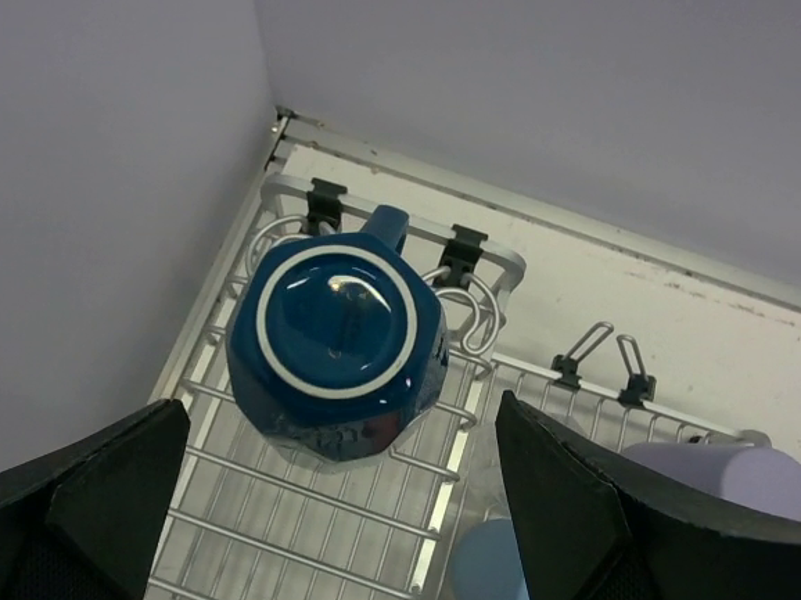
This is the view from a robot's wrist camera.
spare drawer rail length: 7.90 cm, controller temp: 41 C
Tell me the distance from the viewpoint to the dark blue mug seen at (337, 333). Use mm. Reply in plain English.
The dark blue mug seen at (337, 333) appears at a camera distance of 158 millimeters.
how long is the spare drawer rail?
The spare drawer rail is 7.90 cm long.
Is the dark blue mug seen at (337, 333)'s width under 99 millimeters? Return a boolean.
True
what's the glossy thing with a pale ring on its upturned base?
An upside-down mug
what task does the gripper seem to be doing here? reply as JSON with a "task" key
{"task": "loading or unloading a mug in a wire rack"}
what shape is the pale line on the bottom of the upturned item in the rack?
It's a circular ring.
